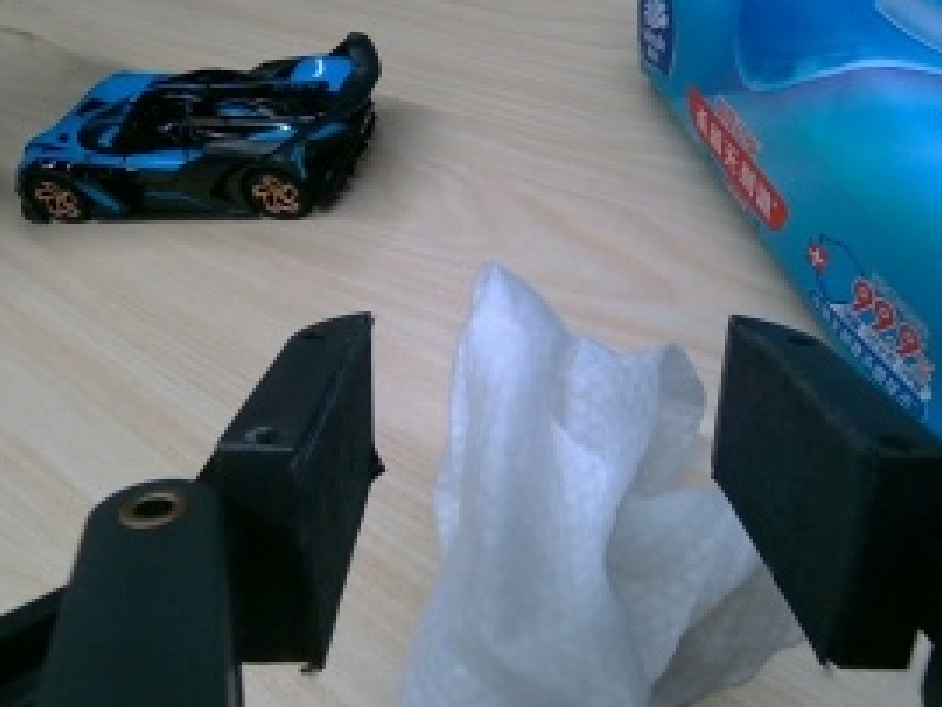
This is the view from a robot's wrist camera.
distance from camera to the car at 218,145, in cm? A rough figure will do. 26 centimetres
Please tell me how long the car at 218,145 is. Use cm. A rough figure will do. 13 centimetres
